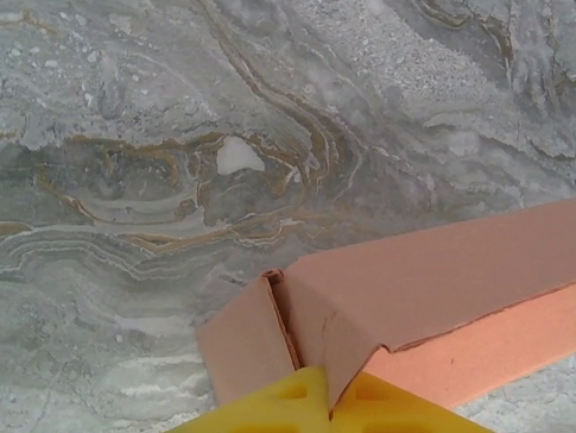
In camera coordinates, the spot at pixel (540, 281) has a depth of 102 millimetres.
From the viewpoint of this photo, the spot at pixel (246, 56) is 226 millimetres away.
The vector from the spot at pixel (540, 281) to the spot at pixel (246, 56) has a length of 172 millimetres.
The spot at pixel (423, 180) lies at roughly 246 millimetres from the camera.
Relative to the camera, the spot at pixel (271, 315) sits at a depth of 109 millimetres.
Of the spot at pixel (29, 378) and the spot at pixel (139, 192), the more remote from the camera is the spot at pixel (139, 192).
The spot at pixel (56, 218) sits 182 millimetres from the camera.
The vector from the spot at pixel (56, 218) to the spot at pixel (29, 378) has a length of 58 millimetres.
